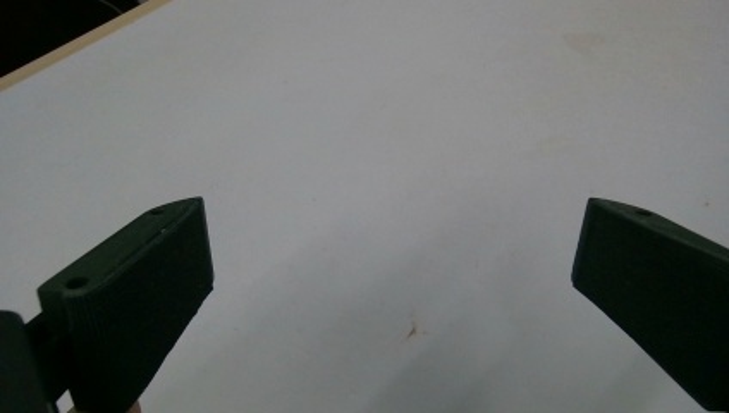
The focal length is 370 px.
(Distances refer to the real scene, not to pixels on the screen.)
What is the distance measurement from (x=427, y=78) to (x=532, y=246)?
0.12 metres

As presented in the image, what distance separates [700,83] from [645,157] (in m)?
0.06

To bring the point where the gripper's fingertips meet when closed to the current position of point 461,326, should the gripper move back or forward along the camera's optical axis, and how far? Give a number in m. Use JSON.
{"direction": "forward", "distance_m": 0.033}

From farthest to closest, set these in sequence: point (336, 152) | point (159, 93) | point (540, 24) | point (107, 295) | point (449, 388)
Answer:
point (159, 93)
point (540, 24)
point (336, 152)
point (449, 388)
point (107, 295)

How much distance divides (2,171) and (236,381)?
24.1 centimetres

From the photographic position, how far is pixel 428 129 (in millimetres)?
206

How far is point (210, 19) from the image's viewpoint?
322 mm

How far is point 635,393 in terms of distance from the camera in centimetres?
12.5

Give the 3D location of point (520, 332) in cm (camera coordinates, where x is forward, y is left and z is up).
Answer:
(14.2, -5.9, -4.8)

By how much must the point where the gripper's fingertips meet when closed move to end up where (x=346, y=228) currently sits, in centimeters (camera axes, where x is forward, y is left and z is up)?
(6.7, 1.8, -0.3)

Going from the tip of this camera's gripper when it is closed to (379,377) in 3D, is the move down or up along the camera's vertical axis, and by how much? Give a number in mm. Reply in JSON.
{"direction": "down", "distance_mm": 58}

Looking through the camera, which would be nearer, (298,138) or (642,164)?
(642,164)

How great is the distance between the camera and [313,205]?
19.2 centimetres

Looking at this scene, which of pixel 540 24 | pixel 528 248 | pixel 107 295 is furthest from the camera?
pixel 540 24

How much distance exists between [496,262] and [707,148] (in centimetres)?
11.4

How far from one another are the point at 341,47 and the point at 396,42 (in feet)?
0.13

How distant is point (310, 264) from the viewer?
17.4cm

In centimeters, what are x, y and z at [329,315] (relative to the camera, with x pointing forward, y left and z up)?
(15.8, 1.5, -4.6)

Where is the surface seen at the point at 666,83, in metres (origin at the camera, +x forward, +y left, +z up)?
(0.195, -0.159, 0.065)

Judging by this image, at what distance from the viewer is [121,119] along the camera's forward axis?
0.864ft

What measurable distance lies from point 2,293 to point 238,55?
205 mm

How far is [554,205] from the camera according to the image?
0.550ft

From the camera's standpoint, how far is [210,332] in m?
0.16

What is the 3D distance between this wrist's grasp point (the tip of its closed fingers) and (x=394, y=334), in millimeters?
57

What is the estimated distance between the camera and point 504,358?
138 millimetres

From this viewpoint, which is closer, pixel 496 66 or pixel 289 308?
pixel 289 308

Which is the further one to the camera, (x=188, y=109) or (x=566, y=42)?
(x=188, y=109)
